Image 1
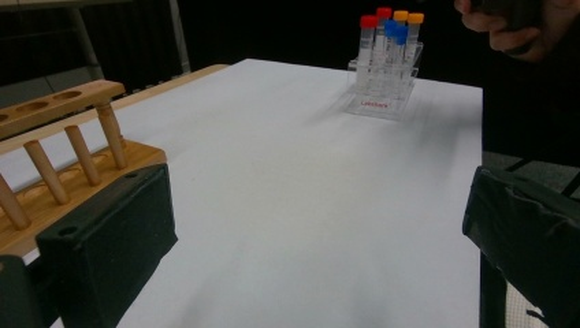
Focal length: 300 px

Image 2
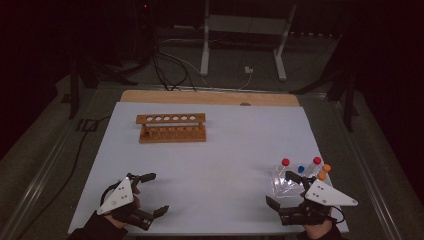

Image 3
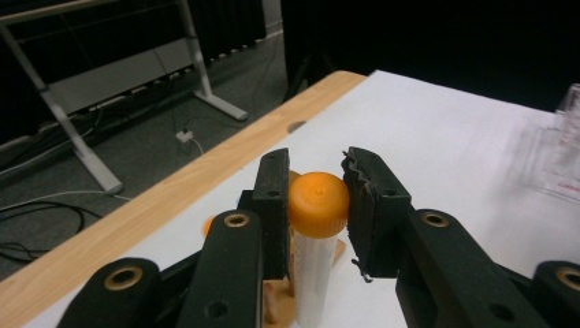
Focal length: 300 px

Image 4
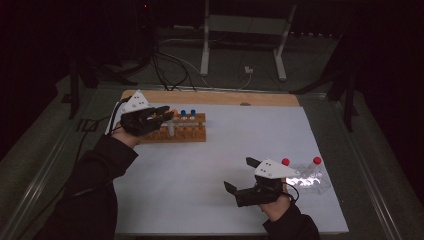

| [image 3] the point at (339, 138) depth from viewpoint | 19 in |
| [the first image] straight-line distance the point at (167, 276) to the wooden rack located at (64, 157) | 9 in |
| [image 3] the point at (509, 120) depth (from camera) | 19 in |
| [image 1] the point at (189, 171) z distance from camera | 12 in |
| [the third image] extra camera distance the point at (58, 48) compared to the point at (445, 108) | 37 in |
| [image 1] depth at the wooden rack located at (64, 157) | 14 in |
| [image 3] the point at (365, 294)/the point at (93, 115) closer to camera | The point at (365, 294) |
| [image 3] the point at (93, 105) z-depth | 71 in |
